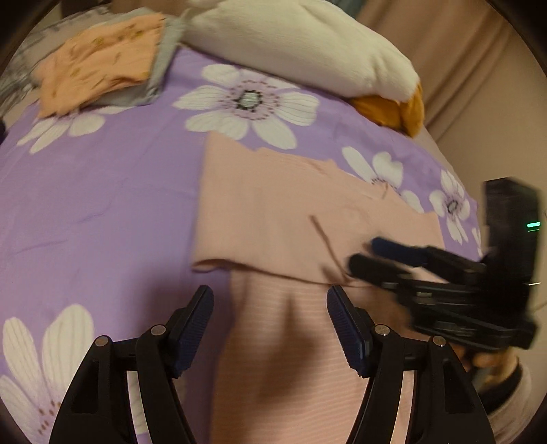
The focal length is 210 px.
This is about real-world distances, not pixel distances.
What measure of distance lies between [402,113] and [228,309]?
49.9 centimetres

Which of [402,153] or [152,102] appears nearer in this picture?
[152,102]

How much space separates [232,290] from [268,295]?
3.0 cm

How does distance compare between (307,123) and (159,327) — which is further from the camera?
(307,123)

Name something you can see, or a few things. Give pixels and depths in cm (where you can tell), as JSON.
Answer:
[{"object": "purple flowered bedsheet", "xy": [102, 191], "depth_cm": 16.2}, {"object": "pink ribbed garment", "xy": [291, 212], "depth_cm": 21.8}, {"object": "white plush cushion", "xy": [307, 44]}]

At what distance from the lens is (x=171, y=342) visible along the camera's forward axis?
2.67 inches

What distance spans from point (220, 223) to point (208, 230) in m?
0.012

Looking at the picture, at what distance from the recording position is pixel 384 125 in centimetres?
37.0

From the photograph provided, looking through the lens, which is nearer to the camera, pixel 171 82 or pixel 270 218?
pixel 270 218

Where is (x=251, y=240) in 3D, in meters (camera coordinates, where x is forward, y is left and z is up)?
(0.179, 0.018, -0.005)

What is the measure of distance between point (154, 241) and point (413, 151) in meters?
0.512

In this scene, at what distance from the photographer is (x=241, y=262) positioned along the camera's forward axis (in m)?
0.166

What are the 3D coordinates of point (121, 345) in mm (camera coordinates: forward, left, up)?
(63, 64, -47)

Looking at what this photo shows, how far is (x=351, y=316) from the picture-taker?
86 millimetres

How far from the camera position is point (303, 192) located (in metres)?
0.245

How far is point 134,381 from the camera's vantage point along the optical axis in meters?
0.098

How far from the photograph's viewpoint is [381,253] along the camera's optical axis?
183 mm

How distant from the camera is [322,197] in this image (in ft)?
0.835
